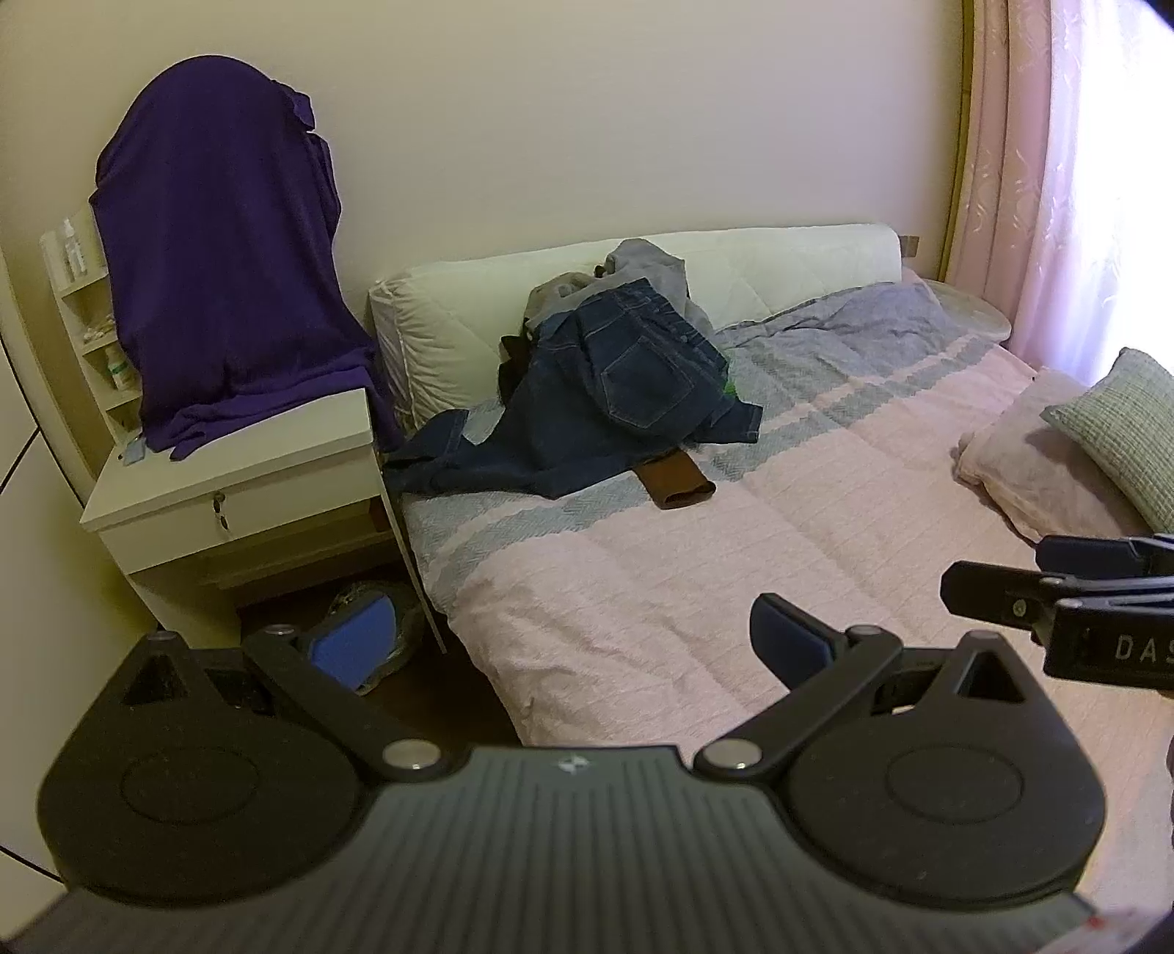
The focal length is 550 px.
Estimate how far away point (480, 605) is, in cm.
68.2
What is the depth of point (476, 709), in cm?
107.0
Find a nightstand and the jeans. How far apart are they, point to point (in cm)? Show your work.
Nightstand: pixel (283, 494), depth ≈ 80.9 cm
Jeans: pixel (621, 382), depth ≈ 80.3 cm
Offset in the image plane ≈ 57.0 cm
Depth offset = 80.9 - 80.3 = 0.6 cm
Straight-line distance = sqrt(offset in the image plane^2 + depth offset^2) = sqrt(57.0^2 + 0.6^2) = 57.0 cm
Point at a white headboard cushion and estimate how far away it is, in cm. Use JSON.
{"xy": [442, 316], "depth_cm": 91.7}
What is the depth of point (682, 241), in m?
1.16
